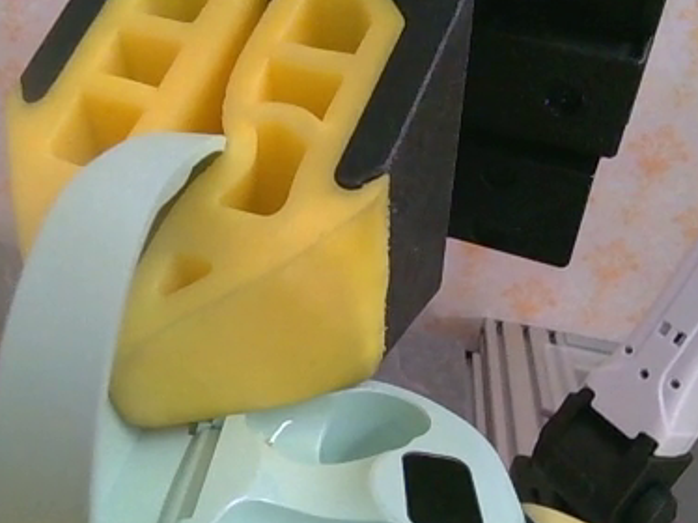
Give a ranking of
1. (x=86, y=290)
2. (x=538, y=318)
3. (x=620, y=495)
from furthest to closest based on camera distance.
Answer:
(x=538, y=318) → (x=620, y=495) → (x=86, y=290)

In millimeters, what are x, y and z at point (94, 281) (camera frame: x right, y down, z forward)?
(-22, 2, 62)

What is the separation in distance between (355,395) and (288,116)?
39mm

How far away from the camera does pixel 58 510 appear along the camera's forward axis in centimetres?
5.9

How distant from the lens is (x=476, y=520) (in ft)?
0.26

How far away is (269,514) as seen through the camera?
77 mm

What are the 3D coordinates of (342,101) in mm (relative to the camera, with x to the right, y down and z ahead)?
(-1, -19, 88)

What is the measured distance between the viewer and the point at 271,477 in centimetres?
8.2

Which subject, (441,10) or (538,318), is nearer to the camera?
(441,10)

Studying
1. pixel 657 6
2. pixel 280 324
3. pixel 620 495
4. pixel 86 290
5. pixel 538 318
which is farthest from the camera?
pixel 538 318

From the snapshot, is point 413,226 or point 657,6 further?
point 657,6

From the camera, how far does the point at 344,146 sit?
8.5cm

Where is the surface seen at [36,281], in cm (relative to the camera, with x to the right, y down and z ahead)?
(-2.7, 0.2, 6.2)

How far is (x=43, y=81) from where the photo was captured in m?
0.10

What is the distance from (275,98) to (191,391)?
39 mm

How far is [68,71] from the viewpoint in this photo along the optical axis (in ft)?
0.32

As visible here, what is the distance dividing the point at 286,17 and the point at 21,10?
0.71 meters

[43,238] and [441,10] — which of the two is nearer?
[43,238]

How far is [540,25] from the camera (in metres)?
0.13

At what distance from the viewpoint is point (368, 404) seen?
0.336 feet

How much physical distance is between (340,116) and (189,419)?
0.131 feet

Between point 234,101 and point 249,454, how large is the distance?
0.04 metres

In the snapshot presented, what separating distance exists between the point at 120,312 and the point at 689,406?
442mm
